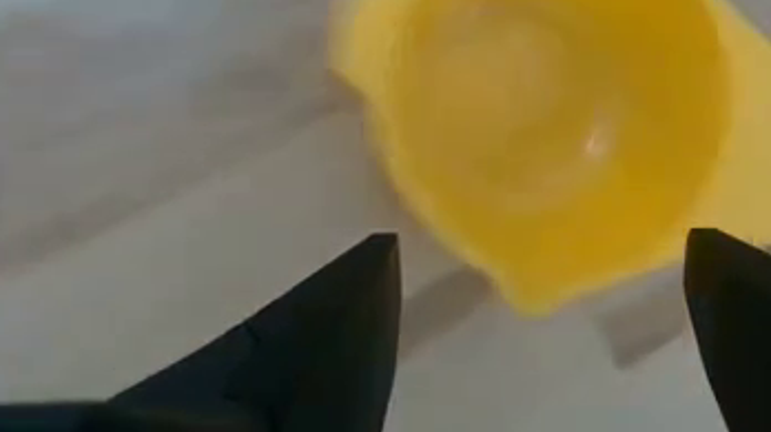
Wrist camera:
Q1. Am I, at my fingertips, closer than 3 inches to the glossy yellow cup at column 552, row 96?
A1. yes

